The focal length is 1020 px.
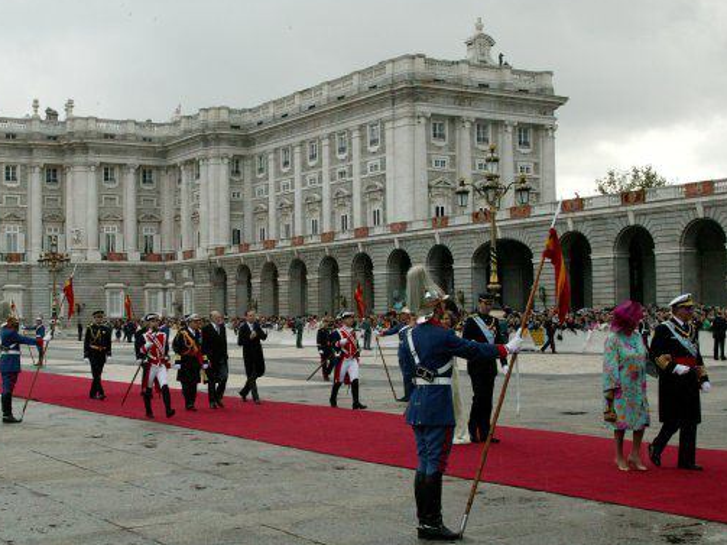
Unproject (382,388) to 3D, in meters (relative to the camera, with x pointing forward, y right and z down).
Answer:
(22.84, 0.39, 2.54)

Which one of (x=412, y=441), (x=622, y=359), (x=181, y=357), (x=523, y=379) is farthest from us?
(x=523, y=379)

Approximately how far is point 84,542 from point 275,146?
69.4 m

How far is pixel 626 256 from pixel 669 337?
137 feet

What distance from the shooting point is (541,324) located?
41.0 metres

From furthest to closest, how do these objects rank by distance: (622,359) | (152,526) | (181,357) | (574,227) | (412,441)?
(574,227) > (181,357) > (412,441) > (622,359) > (152,526)

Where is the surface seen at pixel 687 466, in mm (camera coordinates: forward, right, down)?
(11498, 3402, 2054)

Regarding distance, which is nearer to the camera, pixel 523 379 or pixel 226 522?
pixel 226 522

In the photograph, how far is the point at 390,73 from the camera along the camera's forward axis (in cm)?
6584

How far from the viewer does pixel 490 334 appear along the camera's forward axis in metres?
14.1

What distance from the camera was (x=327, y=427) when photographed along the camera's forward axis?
1547 cm

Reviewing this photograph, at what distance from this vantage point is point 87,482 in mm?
10553

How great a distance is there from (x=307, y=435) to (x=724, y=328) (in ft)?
77.1

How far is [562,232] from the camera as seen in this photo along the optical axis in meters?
54.1

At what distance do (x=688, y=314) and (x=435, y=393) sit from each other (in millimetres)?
4569

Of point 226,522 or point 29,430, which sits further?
point 29,430

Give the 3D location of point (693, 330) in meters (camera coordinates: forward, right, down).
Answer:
(12.15, 3.67, 0.64)

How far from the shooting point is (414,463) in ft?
39.0

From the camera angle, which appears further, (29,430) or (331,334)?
(331,334)

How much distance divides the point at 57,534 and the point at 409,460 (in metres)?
5.00

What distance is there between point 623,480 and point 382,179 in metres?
56.3

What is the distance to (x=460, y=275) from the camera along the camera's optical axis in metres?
57.7

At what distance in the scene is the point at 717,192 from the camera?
156ft
